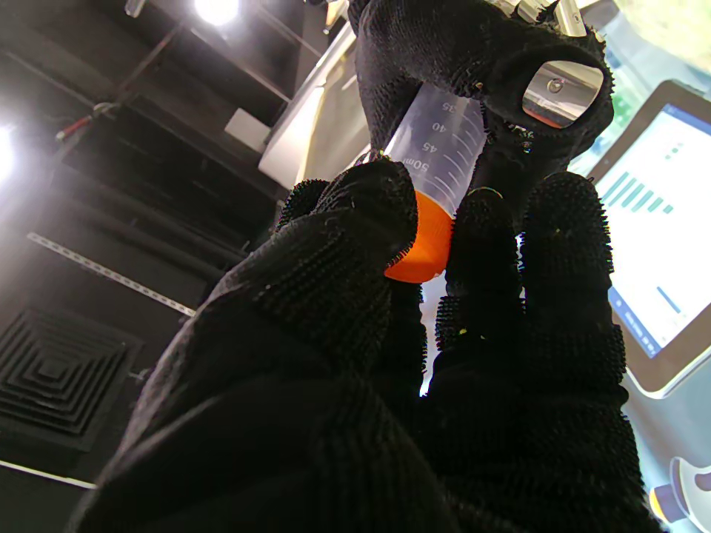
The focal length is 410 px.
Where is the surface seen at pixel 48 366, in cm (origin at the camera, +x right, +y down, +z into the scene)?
(-146.0, 47.4, 196.4)

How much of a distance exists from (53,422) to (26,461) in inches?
6.77

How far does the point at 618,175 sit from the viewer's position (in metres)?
0.723

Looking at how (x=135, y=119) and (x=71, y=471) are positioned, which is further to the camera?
(x=135, y=119)

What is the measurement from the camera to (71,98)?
3.508 m

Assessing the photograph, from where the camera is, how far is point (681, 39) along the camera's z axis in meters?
0.607

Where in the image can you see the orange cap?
(421,244)

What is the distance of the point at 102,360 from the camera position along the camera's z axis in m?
2.150

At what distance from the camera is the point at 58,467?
1742mm

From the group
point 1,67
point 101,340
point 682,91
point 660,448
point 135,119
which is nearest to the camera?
point 660,448

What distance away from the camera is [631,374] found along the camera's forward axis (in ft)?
1.835

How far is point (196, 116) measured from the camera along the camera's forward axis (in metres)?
4.205

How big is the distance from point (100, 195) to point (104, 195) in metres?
0.026

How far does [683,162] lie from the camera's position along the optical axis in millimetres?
637

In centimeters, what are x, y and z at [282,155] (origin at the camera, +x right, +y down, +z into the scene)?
(-73.0, -112.4, 410.1)

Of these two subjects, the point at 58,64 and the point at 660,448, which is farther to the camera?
the point at 58,64

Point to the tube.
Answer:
[438,145]

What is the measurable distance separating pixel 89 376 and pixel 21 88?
2.683 metres

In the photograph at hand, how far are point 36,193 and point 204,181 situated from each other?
148.5 cm
